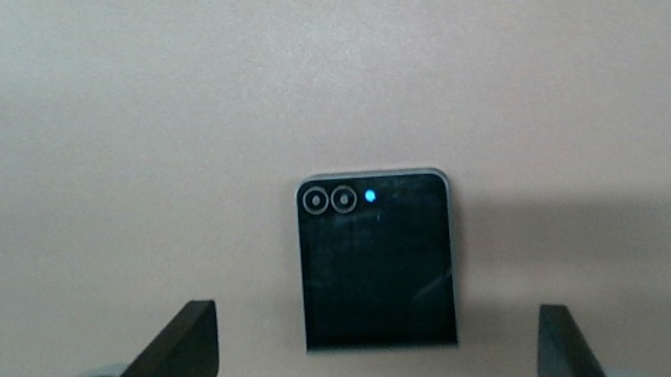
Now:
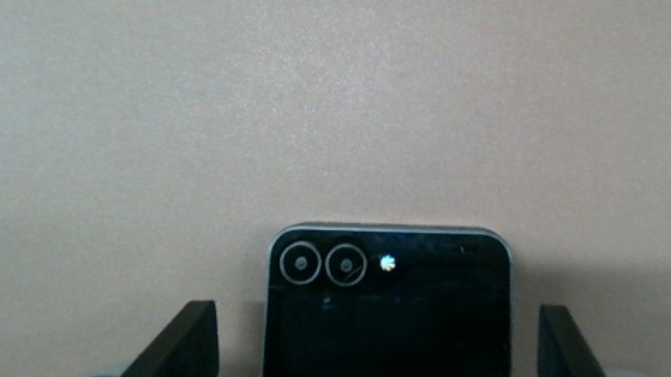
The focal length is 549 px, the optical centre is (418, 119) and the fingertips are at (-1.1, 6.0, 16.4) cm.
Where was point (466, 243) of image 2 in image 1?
[419, 180]
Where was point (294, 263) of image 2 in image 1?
[311, 201]
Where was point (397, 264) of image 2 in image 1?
[377, 196]
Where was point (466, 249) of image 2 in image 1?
[419, 184]
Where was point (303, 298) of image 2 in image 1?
[320, 223]
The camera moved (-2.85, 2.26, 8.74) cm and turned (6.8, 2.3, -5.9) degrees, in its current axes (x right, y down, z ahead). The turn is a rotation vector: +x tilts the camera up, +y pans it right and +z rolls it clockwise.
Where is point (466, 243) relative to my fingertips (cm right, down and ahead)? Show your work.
Match in image 1: (419, 180)
Lens distortion: small
Corrected for the turn = (419, 180) rotated by (-6.8, -2.3, 5.9) degrees = (387, 246)
Parallax in x = 387 - 466 = -79 px
Pixels from centre = 387 - 418 = -31 px
Depth = (focal length * move right - pixels from centre * move ahead) / parallax = (549 * (-2.85) - (-31) * 8.74) / (-79) = (-1564.65 - (-270.94)) / (-79) = -1293.71 / (-79) = 16.4 cm
Right of the camera = (x - centre x) * depth / focal length = (466 - 418) * 16.4 / 549 = 1.4 cm
Down from the camera = (y - centre y) * depth / focal length = (243 - 119) * 16.4 / 549 = 3.7 cm
From the fingertips = (right, down, depth) - fingertips = (1.4, 3.7, 16.4) - (-1.1, 6.0, 16.4) = (2.5, -2.3, 0.0) cm
Would the fingertips close on that exact spot? no
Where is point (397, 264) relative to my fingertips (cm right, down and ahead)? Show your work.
Match in image 1: (377, 196)
Lens distortion: small
Corrected for the turn = (377, 196) rotated by (-6.8, -2.3, 5.9) degrees = (342, 258)
Parallax in x = 342 - 397 = -55 px
Pixels from centre = 342 - 418 = -76 px
Depth = (focal length * move right - pixels from centre * move ahead) / parallax = (549 * (-2.85) - (-76) * 8.74) / (-55) = (-1564.65 - (-664.24)) / (-55) = -900.41 / (-55) = 16.4 cm
Right of the camera = (x - centre x) * depth / focal length = (397 - 418) * 16.4 / 549 = -0.6 cm
Down from the camera = (y - centre y) * depth / focal length = (264 - 119) * 16.4 / 549 = 4.3 cm
From the fingertips = (right, down, depth) - fingertips = (-0.6, 4.3, 16.4) - (-1.1, 6.0, 16.4) = (0.5, -1.7, 0.0) cm
Would the fingertips close on that exact spot? maybe
